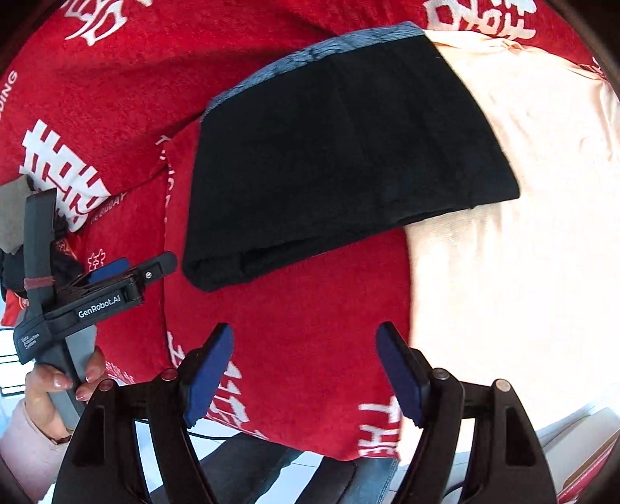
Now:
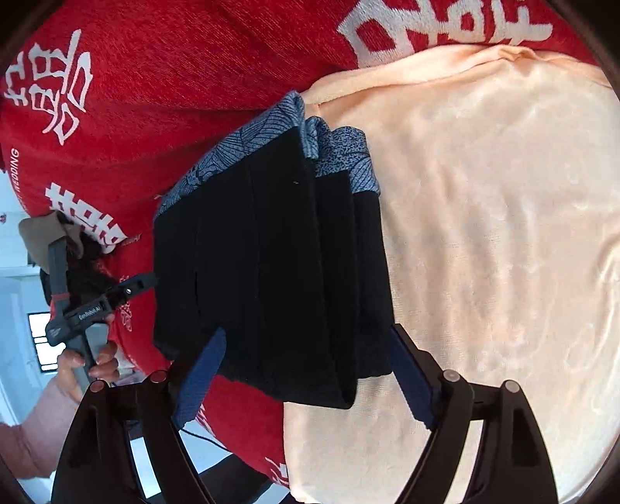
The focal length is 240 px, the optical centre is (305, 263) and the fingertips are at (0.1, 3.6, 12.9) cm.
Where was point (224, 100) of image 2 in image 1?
[318, 16]
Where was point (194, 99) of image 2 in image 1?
[296, 6]
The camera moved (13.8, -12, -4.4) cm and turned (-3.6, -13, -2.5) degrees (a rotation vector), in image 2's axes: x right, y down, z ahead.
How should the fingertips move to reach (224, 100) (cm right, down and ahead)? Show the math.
Match in image 1: (318, 16)
Lens distortion: too large to triangulate
Depth: about 17.3 cm
Right of the camera: about -7.4 cm
Down from the camera: about -14.9 cm
From the fingertips = (right, down, depth) - fingertips = (-7.4, -14.9, 17.3) - (0.1, 3.6, 12.9) = (-7.5, -18.5, 4.4) cm
Between the fingers? no
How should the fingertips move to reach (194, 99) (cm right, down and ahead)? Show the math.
Match in image 1: (296, 6)
Lens distortion: too large to triangulate
Depth: about 16.5 cm
Right of the camera: about -10.2 cm
Down from the camera: about -15.1 cm
From the fingertips = (right, down, depth) - fingertips = (-10.2, -15.1, 16.5) - (0.1, 3.6, 12.9) = (-10.3, -18.7, 3.6) cm
Between the fingers? no
